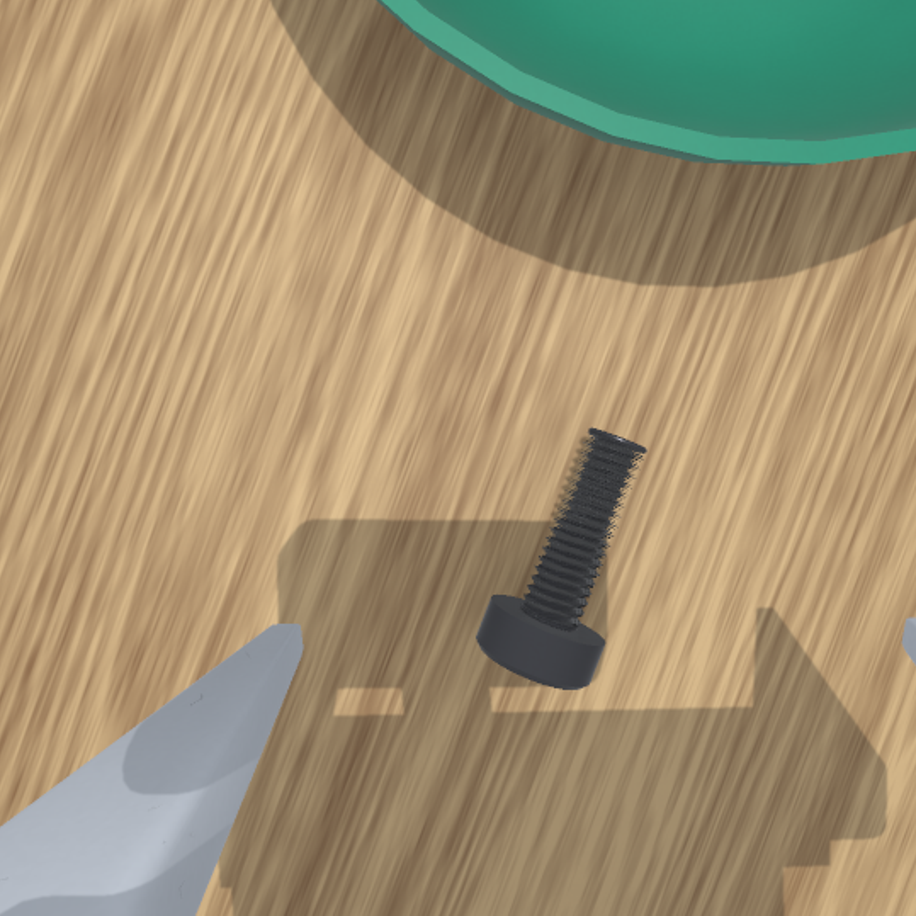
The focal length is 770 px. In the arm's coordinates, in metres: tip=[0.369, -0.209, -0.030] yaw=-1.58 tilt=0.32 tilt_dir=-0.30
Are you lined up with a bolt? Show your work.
Bolt: at (565, 578)
Where the gripper would land: (559, 575)
Offset right in the picture ≈ 0.001 m
Offset up in the picture ≈ 0.000 m
Picture right, in the arm's axes = (cos(yaw), sin(yaw)) = (cos(-1.58), sin(-1.58)) = (-0.009, -1.000)
Picture up, in the arm's axes = (-sin(yaw), cos(yaw)) = (1.000, -0.009)
Move = offset right · picture right + offset up · picture up = 0.001 · (-0.009, -1.000) + 0.000 · (1.000, -0.009) = (0.000, -0.001) m
New position = tip + move = (0.369, -0.209) + (0.000, -0.001) = (0.369, -0.210) m
Distance to move = √(0.000² + (-0.001)²) = 0.001 m
Lined up (within 0.02 m)? 0.001 < 0.02, so yes
